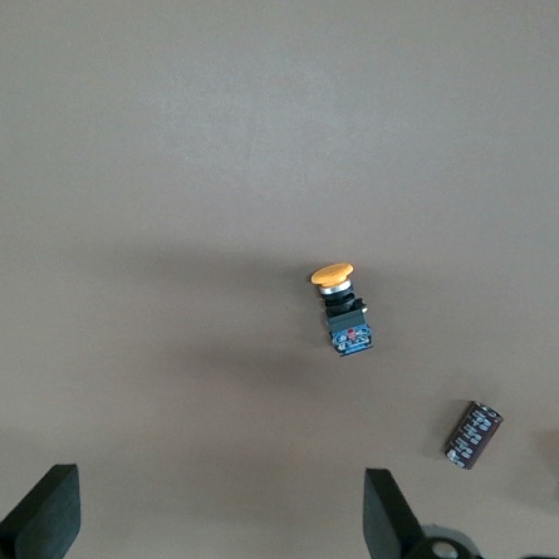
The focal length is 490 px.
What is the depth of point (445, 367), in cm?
47.8
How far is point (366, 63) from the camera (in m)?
0.416
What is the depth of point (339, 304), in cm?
44.0
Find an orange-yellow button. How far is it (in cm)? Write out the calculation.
Position in the image: (332, 275)
Edges: (313, 282), (352, 269)
Size in the image = sqrt((352 - 313)^2 + (282 - 269)^2) = 41 px
Real size ≈ 3.7 cm
Depth = focal length * real size / size in the image = 490 * 3.7 / 41 = 44.2 cm
